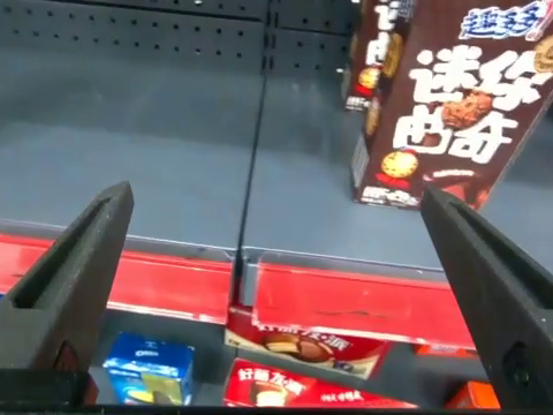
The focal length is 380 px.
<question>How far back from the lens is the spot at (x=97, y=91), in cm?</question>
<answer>~36.6 centimetres.</answer>
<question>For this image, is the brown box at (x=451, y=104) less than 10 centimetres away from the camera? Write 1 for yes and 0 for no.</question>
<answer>0</answer>
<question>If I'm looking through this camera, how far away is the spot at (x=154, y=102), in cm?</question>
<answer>~36.1 centimetres.</answer>
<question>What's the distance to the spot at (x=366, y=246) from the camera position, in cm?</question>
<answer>~27.1 centimetres.</answer>
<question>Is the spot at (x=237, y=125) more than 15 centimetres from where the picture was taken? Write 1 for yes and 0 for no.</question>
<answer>1</answer>
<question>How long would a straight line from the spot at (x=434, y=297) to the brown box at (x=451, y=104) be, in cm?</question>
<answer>~12.6 centimetres.</answer>
